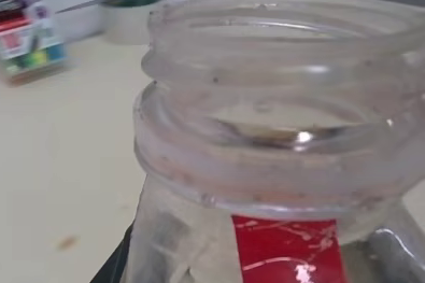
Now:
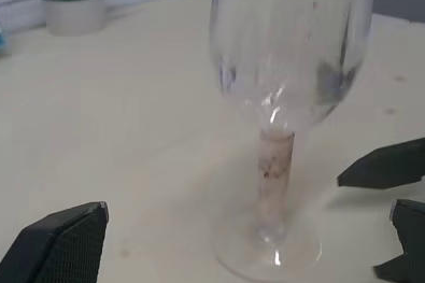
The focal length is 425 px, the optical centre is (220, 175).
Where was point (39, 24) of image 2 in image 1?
[95, 31]
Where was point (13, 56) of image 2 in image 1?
[72, 69]
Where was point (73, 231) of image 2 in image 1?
on the gripper
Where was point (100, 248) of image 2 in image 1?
on the gripper
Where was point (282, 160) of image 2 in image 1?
moved
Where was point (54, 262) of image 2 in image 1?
on the gripper
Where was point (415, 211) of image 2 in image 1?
on the gripper
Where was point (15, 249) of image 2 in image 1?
on the gripper
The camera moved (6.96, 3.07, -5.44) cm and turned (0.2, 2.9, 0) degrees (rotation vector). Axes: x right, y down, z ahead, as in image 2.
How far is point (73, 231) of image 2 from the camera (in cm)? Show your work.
Match in image 1: it moves with the camera, so can't triangulate
Depth by eye ≈ 8.2 cm
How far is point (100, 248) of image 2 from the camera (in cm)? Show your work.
Match in image 1: it moves with the camera, so can't triangulate
Depth by eye ≈ 9.8 cm
